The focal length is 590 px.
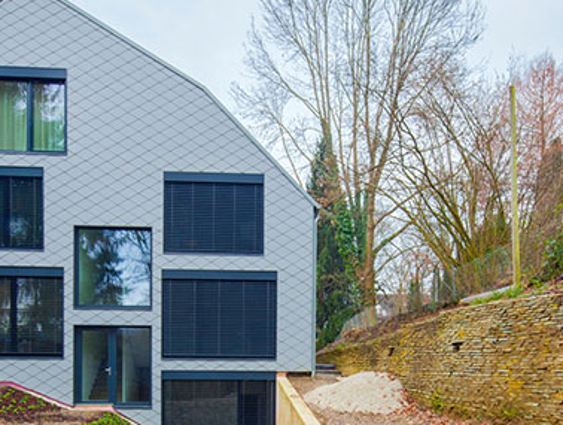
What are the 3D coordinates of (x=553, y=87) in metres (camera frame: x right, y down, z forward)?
(9.97, -4.62, 23.68)

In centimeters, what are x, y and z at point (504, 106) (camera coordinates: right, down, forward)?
(638, -306, 1832)

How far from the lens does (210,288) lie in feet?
43.4

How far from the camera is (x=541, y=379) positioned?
29.1 ft

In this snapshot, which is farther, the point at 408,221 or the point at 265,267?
the point at 408,221

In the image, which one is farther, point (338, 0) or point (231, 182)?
point (338, 0)

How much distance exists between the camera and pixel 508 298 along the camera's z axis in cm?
1069

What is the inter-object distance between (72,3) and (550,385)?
1200 centimetres

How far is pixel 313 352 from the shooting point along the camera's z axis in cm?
1362

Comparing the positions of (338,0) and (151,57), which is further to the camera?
(338,0)

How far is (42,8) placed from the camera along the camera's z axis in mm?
13063

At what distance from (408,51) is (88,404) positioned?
48.7 ft

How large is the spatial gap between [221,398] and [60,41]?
8.95 meters

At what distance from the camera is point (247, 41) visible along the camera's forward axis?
22058mm

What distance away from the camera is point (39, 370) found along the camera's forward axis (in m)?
12.1

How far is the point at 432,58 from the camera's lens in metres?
18.6

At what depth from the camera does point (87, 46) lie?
13.3 meters

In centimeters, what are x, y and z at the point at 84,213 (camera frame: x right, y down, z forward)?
(-444, 3, 1280)

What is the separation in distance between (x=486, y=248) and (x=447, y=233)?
1321 mm

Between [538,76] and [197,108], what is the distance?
1530 centimetres

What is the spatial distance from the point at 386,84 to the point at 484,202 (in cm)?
523
